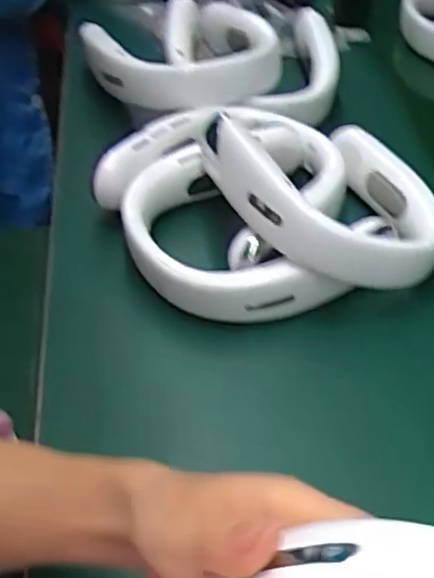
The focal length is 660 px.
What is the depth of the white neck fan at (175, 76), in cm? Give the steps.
Opposite edges: (88, 65), (280, 43)
Actual span ≈ 20.4 cm
Apparent span = √((280 − 88)² + (65 − 43)²) = 193 px
Distance from the camera = focal length × actual span / apparent span = 660 × 20.4 / 193 = 69.8 cm
